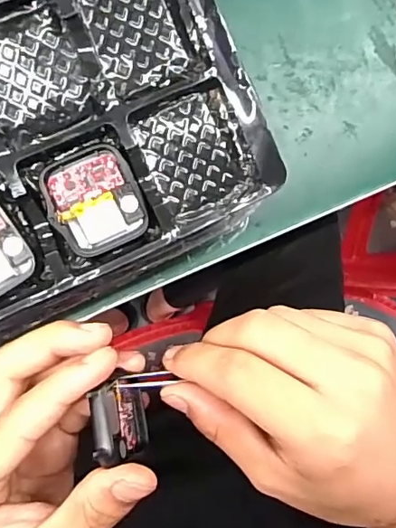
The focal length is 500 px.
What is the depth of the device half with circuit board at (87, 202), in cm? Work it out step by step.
Edges: (77, 158), (111, 250)
Physical span ~ 4.2 cm
Span in pixels = sqrt((111 - 77)**2 + (250 - 158)**2) = 98 px
Distance = focal length * physical span / span in pixels = 500 * 4.2 / 98 = 21.4 cm
